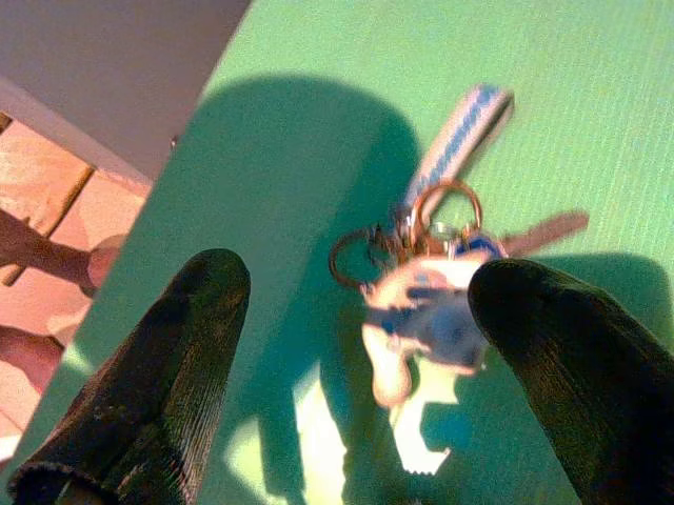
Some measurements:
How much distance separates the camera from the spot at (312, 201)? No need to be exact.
17 cm

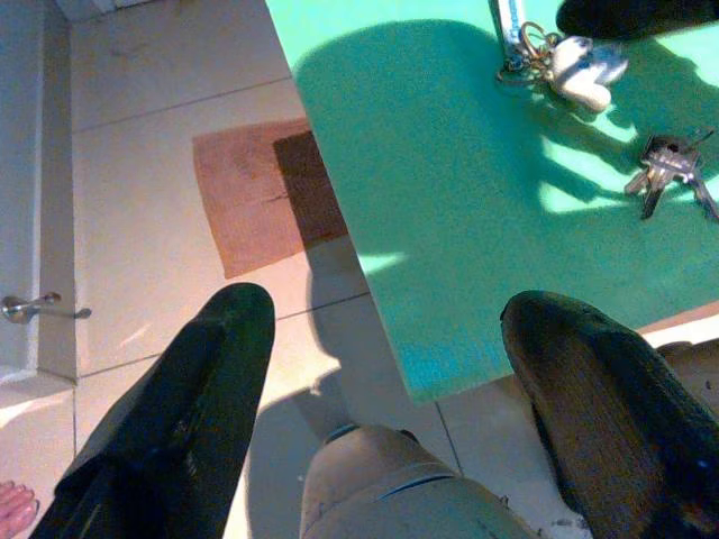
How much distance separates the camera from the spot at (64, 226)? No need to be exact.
85 cm

